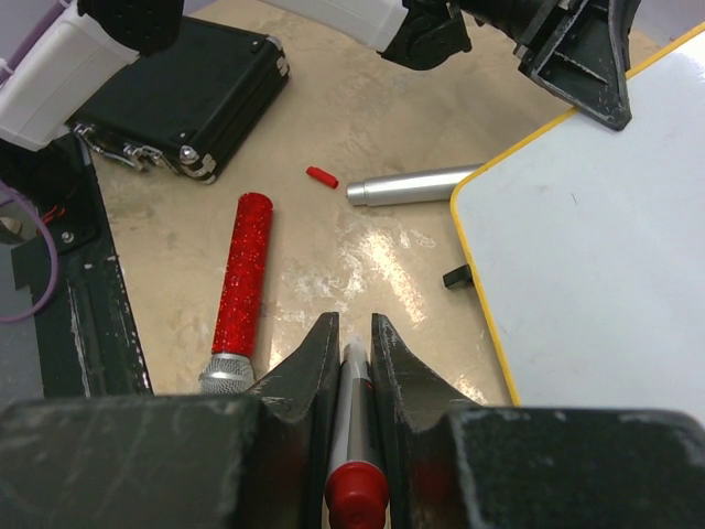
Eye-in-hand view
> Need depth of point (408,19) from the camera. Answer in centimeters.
37.4 centimeters
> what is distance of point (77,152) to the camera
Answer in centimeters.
60.7 centimeters
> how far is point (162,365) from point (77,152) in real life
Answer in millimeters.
360 millimeters
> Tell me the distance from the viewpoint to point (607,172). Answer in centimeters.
34.1 centimeters
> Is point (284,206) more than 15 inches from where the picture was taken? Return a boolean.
True
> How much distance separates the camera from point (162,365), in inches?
18.1 inches
